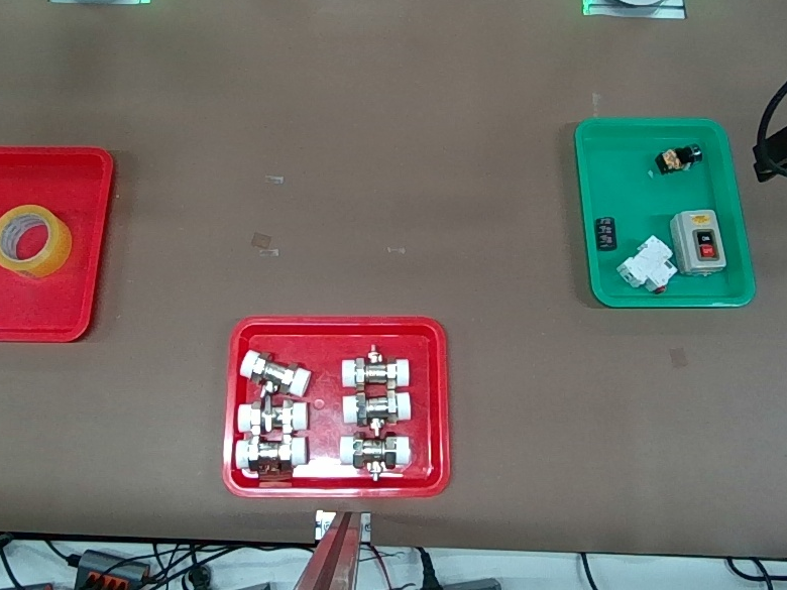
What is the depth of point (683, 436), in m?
1.006
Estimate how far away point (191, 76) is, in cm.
121.7
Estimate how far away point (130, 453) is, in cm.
100.0
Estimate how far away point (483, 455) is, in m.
1.000
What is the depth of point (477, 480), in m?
0.992
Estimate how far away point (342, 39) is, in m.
1.230
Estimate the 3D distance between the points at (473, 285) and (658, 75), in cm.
53.7
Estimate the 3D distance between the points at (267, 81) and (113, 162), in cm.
31.1
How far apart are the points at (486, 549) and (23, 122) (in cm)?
105.3
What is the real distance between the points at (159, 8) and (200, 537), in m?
0.936
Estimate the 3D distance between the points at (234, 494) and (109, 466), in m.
0.199
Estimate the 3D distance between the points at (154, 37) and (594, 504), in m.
1.095
